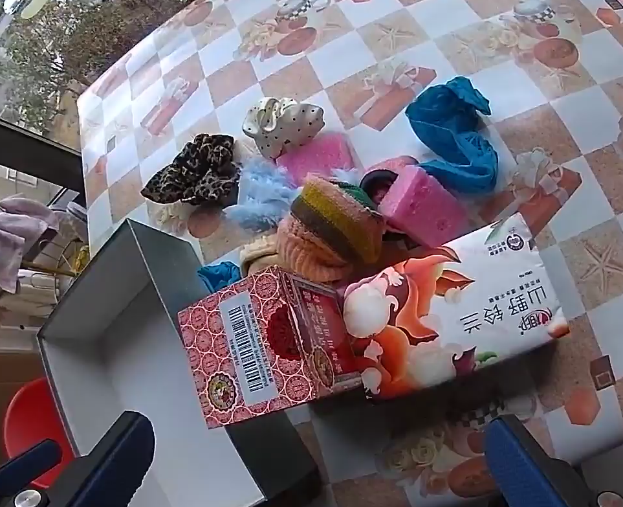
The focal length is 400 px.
Operator: What's the camera depth reading for the spot at pixel <305, 423>? Give it in centimetres. Reply in plain English.
Robot: Approximately 34.9 centimeters.
Operator: Work out how far the spot at pixel <255, 353> is from the camera's viewpoint. Give it in centimetres. Reply in plain English.
Robot: About 21.4 centimeters.
Operator: Along the viewing direction, how far away is the spot at pixel <283, 303>? Give it in centimetres. Reply in plain English.
Robot: Somewhere near 21.6 centimeters.
Operator: Judging by depth only, is the spot at pixel <394, 341> nearer to the viewer than the spot at pixel <279, 324>? True or false?
Robot: false
Operator: How far into the scene is the spot at pixel <336, 458>, counting from the camera? Give it in centimetres. Reply in plain English.
Robot: Close to 32.6 centimeters.
Operator: For this image, is the spot at pixel <165, 343> less than 20 centimeters away from the camera? True or false?
Robot: false
